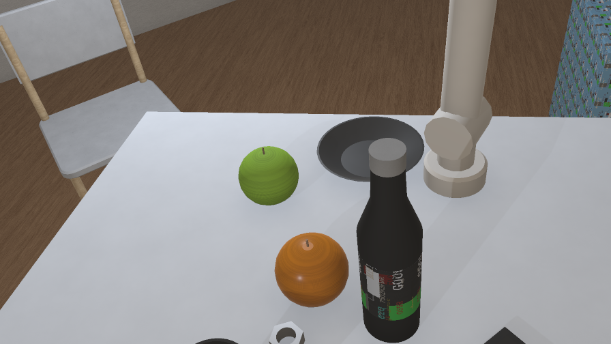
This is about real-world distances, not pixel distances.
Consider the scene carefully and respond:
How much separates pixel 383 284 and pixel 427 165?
259mm

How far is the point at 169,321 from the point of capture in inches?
23.80

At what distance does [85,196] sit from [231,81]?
86.67 inches

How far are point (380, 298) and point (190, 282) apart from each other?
25.2cm

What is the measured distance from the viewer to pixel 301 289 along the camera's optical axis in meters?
0.55

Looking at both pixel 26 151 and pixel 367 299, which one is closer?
pixel 367 299

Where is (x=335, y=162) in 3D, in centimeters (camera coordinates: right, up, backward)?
(4.3, 1.4, -77.5)

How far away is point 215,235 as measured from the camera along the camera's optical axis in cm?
70.0

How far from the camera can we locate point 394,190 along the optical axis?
43.5 centimetres

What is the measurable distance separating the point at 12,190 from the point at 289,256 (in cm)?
225.6

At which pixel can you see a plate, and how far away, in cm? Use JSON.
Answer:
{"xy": [355, 142], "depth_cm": 81.2}

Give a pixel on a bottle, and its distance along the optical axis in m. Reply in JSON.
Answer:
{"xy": [389, 248], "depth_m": 0.461}

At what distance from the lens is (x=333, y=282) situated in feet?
1.82

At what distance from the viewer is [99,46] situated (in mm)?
1920

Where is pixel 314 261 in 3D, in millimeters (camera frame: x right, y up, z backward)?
(9, -93, -553)

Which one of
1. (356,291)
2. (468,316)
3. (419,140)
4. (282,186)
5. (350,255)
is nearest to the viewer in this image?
(468,316)

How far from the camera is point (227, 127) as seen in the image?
89.2cm

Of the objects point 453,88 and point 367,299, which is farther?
point 453,88

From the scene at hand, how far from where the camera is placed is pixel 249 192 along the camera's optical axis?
27.46 inches
